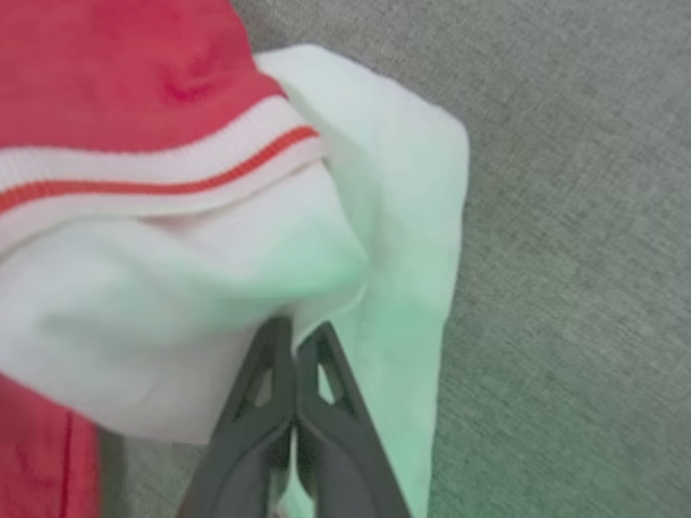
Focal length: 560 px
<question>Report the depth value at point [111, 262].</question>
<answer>3.0 in</answer>
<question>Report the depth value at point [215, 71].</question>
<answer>3.6 in</answer>
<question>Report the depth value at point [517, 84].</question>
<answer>5.6 in</answer>
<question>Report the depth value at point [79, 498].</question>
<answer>4.2 in</answer>
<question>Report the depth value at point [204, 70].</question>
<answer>3.5 in</answer>
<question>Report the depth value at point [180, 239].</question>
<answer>3.1 in</answer>
